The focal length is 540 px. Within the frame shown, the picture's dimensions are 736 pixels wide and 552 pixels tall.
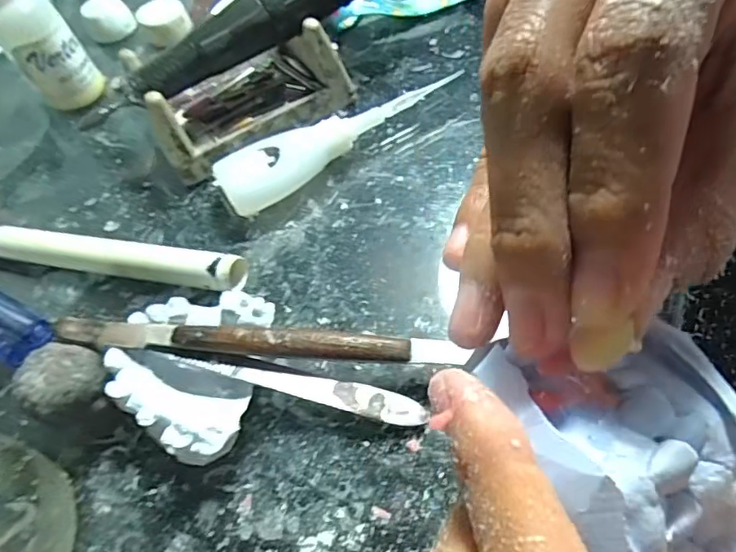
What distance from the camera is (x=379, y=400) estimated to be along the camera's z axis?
0.640ft

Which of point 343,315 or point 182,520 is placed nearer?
point 182,520

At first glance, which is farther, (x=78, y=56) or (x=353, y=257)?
(x=78, y=56)

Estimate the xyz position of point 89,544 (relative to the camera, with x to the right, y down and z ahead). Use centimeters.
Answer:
(-9.2, 9.1, 19.4)

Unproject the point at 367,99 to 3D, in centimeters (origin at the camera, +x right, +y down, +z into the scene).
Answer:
(0.1, -9.6, 30.0)

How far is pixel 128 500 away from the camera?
200 millimetres

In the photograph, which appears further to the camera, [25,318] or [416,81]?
[416,81]

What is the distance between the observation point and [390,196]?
0.257 meters

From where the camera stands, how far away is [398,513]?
0.177 m

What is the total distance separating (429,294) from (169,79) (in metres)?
0.159

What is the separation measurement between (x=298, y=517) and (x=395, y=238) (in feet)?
0.392

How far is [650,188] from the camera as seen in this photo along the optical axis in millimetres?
75

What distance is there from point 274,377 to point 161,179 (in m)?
0.142

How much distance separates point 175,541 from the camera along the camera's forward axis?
0.618 feet

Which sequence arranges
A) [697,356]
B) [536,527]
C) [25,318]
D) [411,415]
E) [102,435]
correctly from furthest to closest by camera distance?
1. [25,318]
2. [102,435]
3. [411,415]
4. [697,356]
5. [536,527]

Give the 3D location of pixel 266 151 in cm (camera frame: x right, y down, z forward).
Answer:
(-4.5, -5.8, 26.2)

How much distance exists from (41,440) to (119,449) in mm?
31

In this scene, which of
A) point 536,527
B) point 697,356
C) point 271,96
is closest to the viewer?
point 536,527

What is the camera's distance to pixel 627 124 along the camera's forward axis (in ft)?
0.245

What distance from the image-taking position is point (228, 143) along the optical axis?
281 millimetres

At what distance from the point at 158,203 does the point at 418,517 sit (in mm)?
196

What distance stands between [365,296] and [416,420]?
0.197 ft

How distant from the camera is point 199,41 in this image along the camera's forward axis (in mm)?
266
